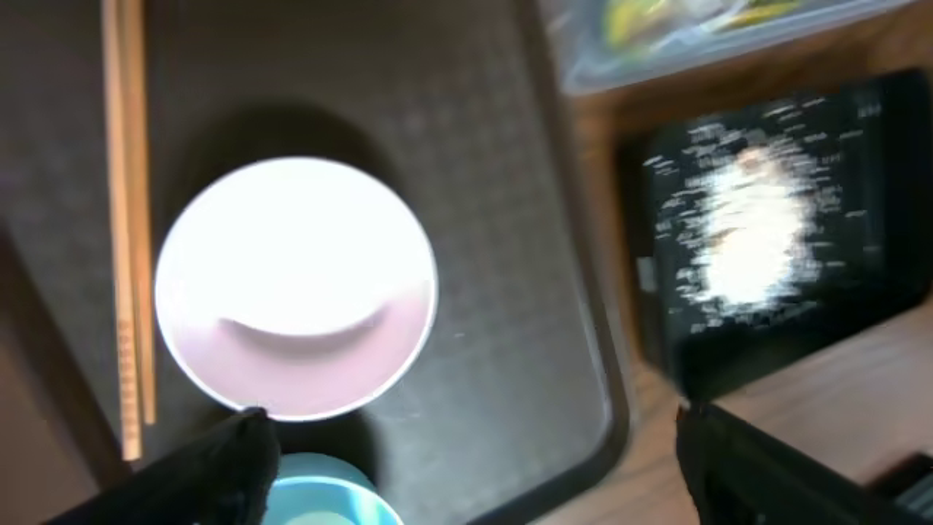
- width of the white bowl (cm): 12.6
- camera depth of the white bowl (cm): 25.3
- Distance (the chopsticks at x=129, y=219, the white bowl at x=295, y=286) (cm): 8.2
- depth of the chopsticks (cm): 22.5
